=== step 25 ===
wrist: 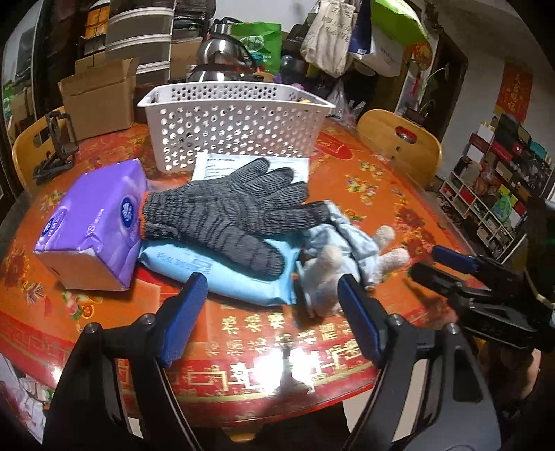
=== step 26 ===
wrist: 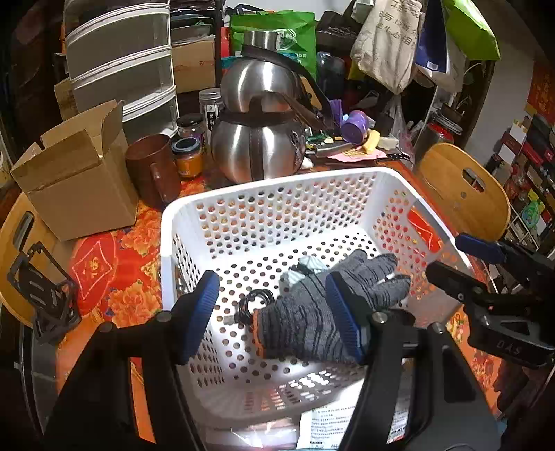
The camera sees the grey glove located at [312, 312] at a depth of 17.6 cm.
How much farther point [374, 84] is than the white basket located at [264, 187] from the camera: 47.9 cm.
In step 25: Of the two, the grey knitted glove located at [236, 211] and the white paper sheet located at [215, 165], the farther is the white paper sheet.
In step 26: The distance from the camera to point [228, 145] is 30.9 cm.
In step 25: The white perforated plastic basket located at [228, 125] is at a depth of 27.1 cm.
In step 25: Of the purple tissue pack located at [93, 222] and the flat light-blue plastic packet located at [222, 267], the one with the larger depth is the flat light-blue plastic packet.
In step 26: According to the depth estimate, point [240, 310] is 23.4 cm from the camera.
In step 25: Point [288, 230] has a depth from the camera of 20.0 cm.
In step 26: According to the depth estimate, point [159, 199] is 34.4 cm from the camera.
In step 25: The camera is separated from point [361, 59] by 65.3 cm.
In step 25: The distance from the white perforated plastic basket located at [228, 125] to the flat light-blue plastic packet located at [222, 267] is 19.7 cm.
